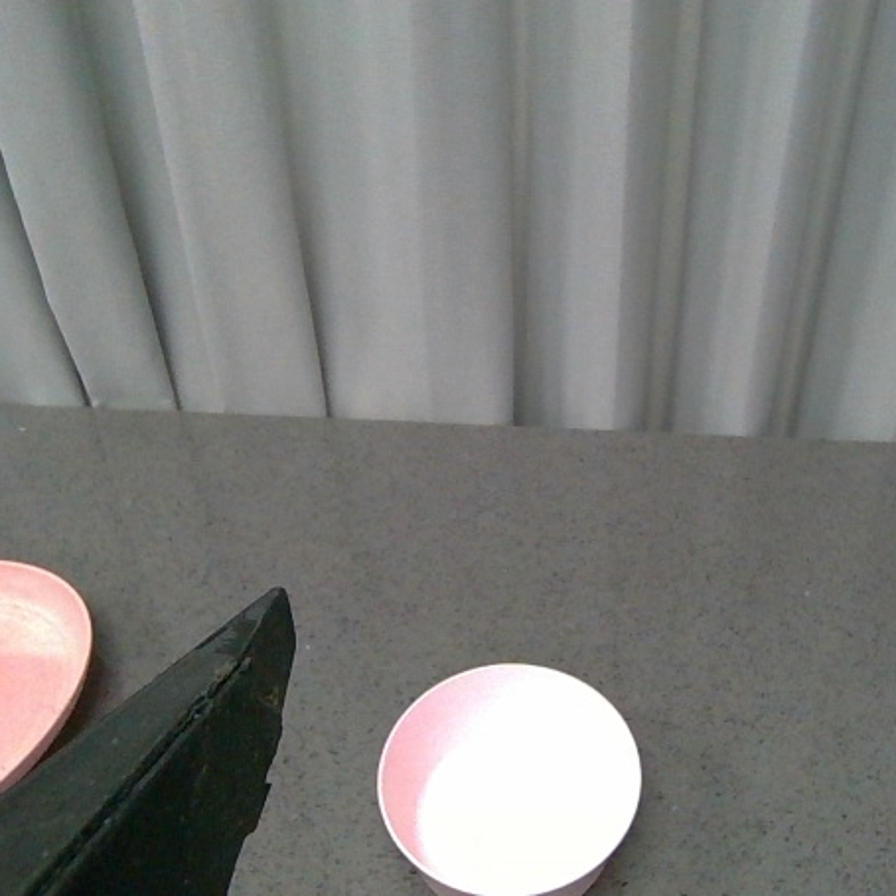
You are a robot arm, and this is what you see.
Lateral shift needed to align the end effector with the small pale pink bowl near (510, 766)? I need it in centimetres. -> I'd say 2.2 cm to the left.
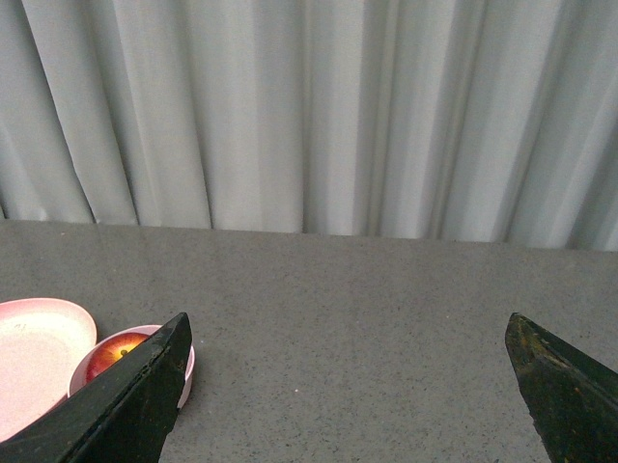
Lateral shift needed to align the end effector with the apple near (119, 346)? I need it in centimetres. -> I'd say 20.7 cm to the left.
